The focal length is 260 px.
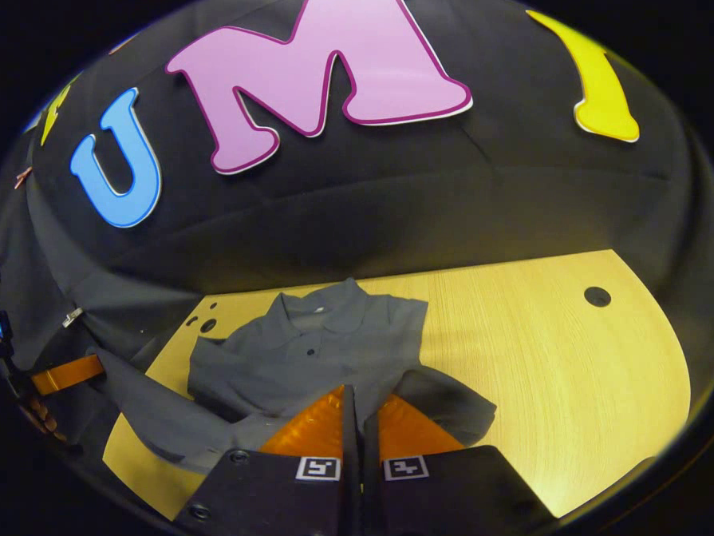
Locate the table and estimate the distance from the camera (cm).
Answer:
[560, 368], 23.0 cm

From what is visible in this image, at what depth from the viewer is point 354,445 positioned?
0.08m

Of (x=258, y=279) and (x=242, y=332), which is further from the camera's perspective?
(x=258, y=279)

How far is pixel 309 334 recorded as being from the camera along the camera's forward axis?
1.436ft

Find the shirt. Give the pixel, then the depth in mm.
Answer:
(320, 345), 408 mm

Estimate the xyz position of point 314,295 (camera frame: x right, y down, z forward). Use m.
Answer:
(-0.086, 0.063, 0.515)

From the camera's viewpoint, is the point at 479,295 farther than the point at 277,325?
No

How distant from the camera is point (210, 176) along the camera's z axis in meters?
0.32

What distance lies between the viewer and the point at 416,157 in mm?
286

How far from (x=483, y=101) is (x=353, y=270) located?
15.78 inches

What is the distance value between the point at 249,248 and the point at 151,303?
558 mm

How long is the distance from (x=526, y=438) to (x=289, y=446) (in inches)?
10.88

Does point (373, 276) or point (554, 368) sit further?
point (373, 276)

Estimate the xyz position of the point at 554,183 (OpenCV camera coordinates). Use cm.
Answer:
(29.0, -14.5, 27.2)

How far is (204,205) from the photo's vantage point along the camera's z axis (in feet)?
1.21

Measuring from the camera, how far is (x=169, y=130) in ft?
0.82

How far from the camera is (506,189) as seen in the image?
0.996ft

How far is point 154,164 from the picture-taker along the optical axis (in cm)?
29.3

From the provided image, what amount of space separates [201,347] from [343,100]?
53.8 cm
